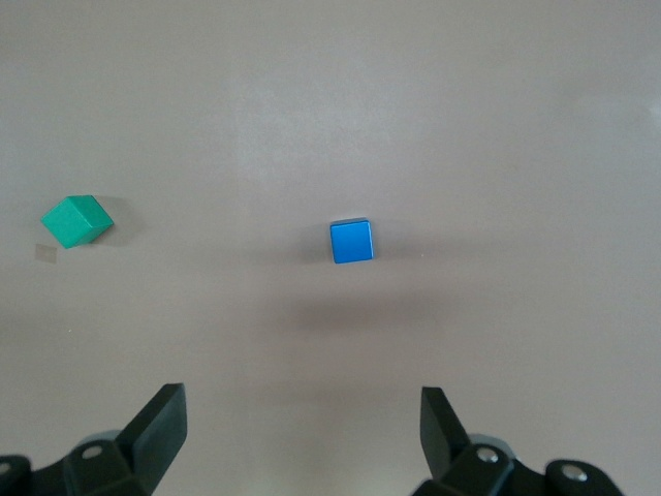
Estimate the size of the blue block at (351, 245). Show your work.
True span ~ 5.3 cm
Endpoints: (349, 219), (353, 261)
Apparent span = sqrt((353 - 349)**2 + (261 - 219)**2) = 42 px
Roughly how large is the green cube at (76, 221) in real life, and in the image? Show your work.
True span ~ 6.7 cm
Endpoints: (56, 238), (98, 203)
Apparent span = sqrt((98 - 56)**2 + (238 - 203)**2) = 55 px
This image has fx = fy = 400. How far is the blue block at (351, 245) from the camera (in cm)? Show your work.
Distance = focal length * true span / apparent span = 400 * 5.3 / 42 = 50.5 cm
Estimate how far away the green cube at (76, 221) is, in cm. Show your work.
Distance = focal length * true span / apparent span = 400 * 6.7 / 55 = 48.7 cm
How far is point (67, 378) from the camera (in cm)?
59.3
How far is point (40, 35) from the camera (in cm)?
50.6
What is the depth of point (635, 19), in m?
0.495
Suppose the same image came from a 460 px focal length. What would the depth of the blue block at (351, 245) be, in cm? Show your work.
Distance = focal length * true span / apparent span = 460 * 5.3 / 42 = 58.0 cm
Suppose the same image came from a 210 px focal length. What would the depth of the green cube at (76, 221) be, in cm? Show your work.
Distance = focal length * true span / apparent span = 210 * 6.7 / 55 = 25.6 cm
